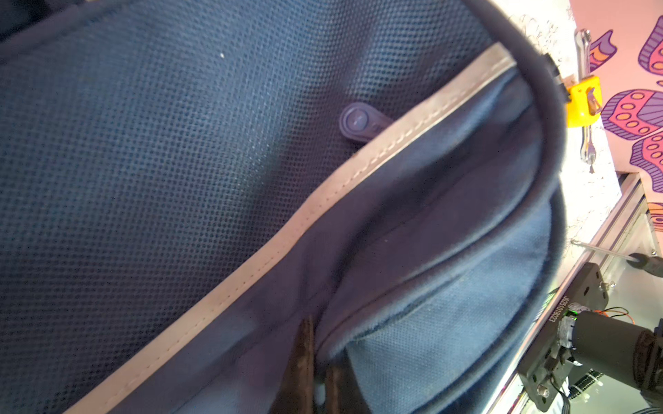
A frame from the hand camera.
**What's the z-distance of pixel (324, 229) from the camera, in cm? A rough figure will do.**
It's about 9 cm away.

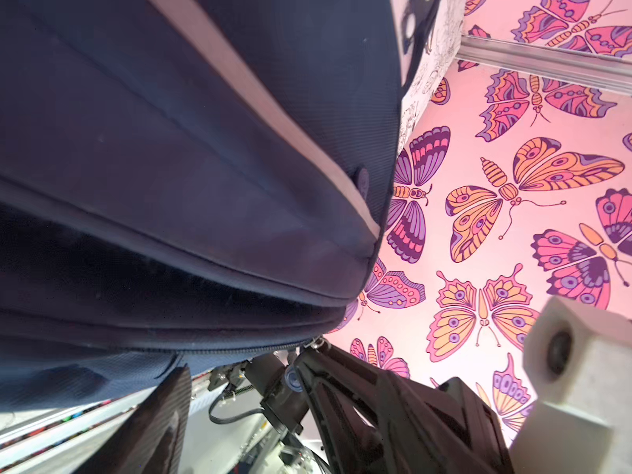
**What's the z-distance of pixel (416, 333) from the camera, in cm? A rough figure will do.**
It's about 70 cm away.

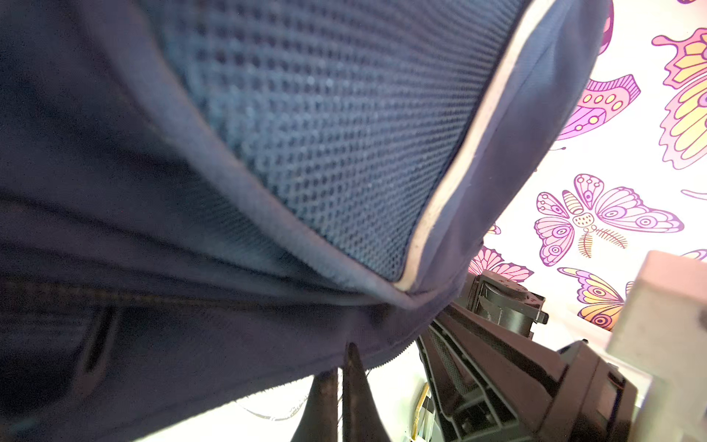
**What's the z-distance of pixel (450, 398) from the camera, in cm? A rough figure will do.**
It's about 15 cm away.

